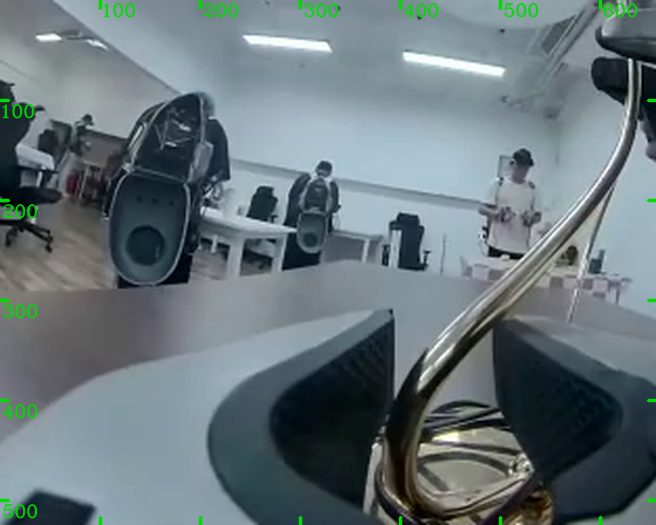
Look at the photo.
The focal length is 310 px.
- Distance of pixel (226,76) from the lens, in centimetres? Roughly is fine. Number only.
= 503
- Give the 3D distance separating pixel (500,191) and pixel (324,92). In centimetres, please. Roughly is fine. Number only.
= 345
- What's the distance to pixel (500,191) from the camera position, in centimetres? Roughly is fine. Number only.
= 255
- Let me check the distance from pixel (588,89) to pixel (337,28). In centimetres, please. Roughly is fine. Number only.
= 359
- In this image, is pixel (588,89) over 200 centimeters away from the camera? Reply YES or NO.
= YES
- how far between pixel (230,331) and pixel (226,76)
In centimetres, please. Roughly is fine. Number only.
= 586
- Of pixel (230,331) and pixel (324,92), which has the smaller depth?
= pixel (230,331)
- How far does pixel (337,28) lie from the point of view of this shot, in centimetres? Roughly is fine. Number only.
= 357
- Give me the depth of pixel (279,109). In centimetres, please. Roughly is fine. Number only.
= 496
